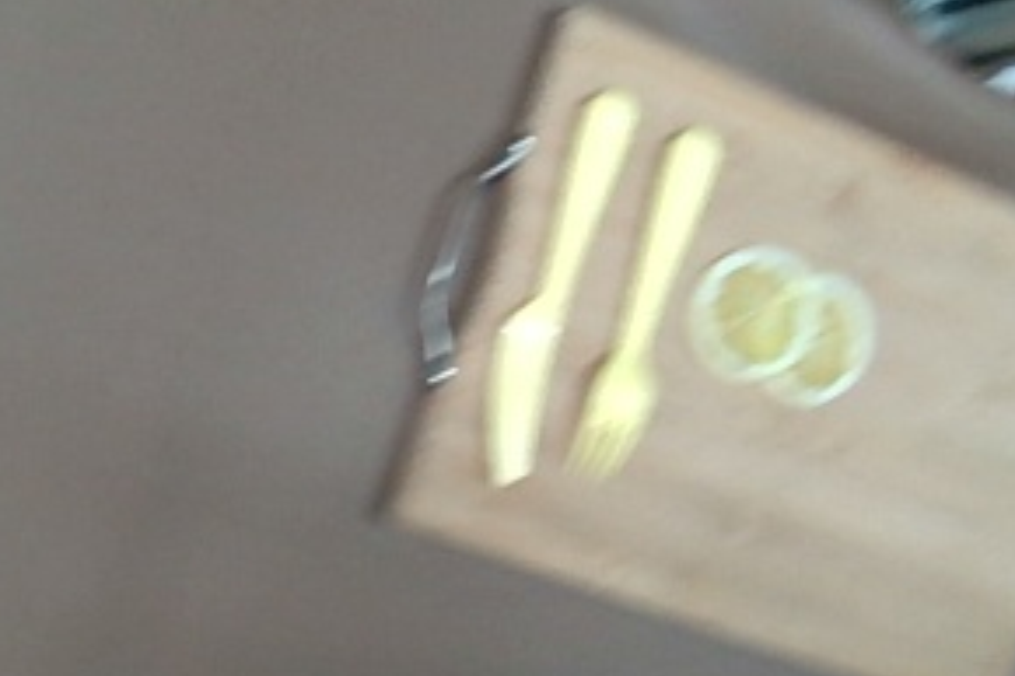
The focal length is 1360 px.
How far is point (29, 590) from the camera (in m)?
0.561
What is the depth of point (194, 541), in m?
0.578
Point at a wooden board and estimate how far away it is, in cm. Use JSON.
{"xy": [866, 537], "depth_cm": 64.8}
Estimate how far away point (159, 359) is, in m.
0.570
